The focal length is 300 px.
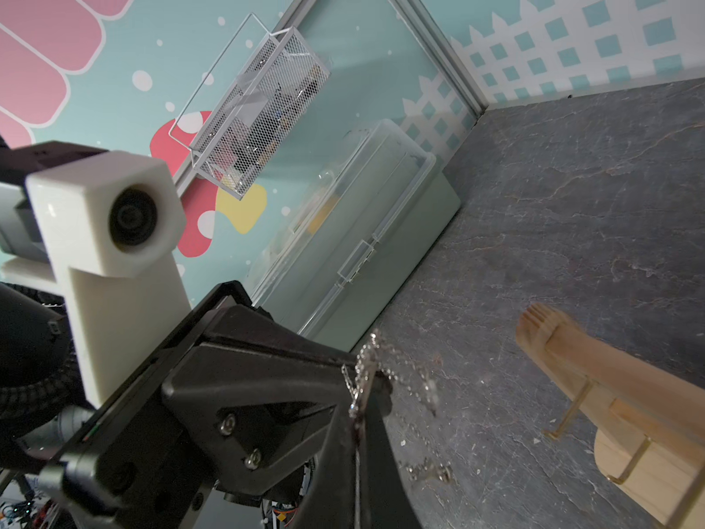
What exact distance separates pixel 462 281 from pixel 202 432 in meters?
0.420

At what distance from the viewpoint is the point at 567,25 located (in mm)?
447

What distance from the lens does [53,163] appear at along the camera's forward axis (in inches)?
3.45

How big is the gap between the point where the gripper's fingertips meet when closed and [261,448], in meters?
0.059

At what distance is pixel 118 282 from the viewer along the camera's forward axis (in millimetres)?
109

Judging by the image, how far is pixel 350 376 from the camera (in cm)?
11.6

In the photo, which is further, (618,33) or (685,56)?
(618,33)

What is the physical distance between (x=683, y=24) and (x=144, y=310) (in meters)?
0.618

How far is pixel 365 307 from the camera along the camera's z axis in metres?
0.553

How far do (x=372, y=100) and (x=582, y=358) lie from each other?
65.2 centimetres

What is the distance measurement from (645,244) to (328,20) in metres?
0.631

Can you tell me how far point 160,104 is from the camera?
543mm

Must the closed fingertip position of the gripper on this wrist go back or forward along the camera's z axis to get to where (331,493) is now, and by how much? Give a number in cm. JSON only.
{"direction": "back", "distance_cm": 3.6}

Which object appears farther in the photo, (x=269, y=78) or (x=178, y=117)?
(x=178, y=117)

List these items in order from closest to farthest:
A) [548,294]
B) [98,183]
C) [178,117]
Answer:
1. [98,183]
2. [548,294]
3. [178,117]

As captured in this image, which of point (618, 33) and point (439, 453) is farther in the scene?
point (618, 33)

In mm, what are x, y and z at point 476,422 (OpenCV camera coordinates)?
(143, 168, 345)

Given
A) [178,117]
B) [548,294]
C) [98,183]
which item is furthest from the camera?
[178,117]

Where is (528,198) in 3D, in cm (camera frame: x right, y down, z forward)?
(27.0, -9.5, 45.0)

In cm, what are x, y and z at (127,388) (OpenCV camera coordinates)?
(-8.6, 4.4, 11.5)

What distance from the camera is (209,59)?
0.543 metres

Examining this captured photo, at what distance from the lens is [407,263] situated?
0.551 metres

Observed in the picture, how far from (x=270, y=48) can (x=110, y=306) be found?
1.826ft

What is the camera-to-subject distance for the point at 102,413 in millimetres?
109

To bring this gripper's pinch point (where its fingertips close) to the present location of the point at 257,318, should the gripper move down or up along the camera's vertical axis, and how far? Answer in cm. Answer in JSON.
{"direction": "up", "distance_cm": 2.5}

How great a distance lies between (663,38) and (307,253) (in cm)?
56.6

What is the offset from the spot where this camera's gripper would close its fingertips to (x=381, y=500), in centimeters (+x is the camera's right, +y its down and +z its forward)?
(0.4, -0.5, -3.8)
